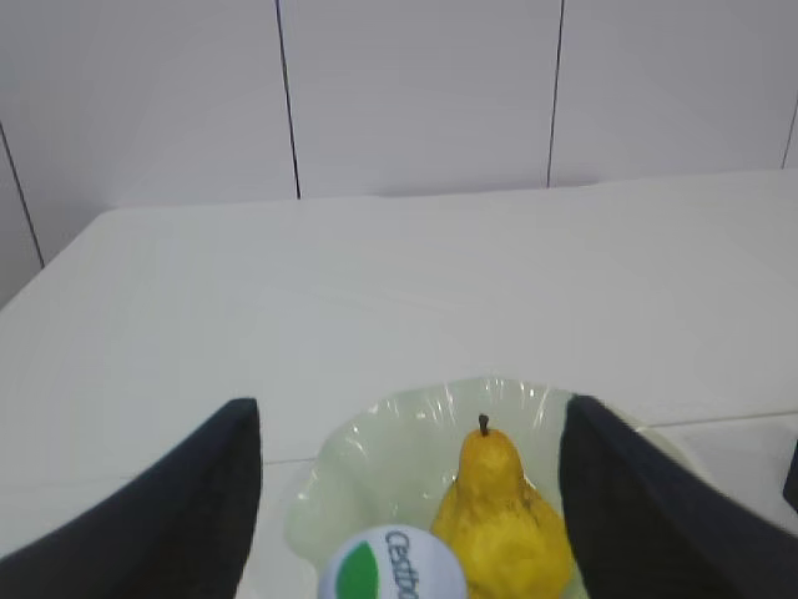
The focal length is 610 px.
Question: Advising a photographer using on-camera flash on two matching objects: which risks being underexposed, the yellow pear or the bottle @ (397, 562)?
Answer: the yellow pear

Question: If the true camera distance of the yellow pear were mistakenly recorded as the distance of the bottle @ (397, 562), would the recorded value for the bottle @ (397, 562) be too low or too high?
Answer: too high

